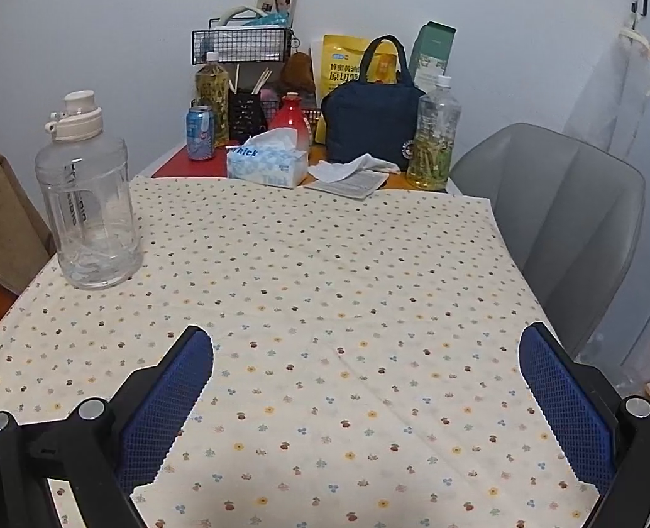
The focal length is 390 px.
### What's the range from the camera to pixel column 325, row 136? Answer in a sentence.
Pixel column 325, row 136 appears at a camera distance of 881 millimetres.

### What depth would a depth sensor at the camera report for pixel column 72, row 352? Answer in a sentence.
Measured from the camera, pixel column 72, row 352 is 338 millimetres away.

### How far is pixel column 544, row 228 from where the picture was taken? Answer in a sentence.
The camera sees pixel column 544, row 228 at a depth of 746 millimetres.

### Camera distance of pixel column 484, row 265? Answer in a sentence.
The distance between the lens and pixel column 484, row 265 is 532 millimetres.

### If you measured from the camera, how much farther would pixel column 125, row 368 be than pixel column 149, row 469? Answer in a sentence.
In this image, pixel column 125, row 368 is behind pixel column 149, row 469 by roughly 261 millimetres.

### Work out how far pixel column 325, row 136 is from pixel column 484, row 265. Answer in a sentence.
Measured point to point, pixel column 325, row 136 and pixel column 484, row 265 are 520 millimetres apart.

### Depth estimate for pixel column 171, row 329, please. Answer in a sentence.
Looking through the camera, pixel column 171, row 329 is about 390 millimetres away.

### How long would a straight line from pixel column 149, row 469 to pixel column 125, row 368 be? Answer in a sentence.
In the real scene, pixel column 149, row 469 and pixel column 125, row 368 are separated by 309 millimetres, point to point.

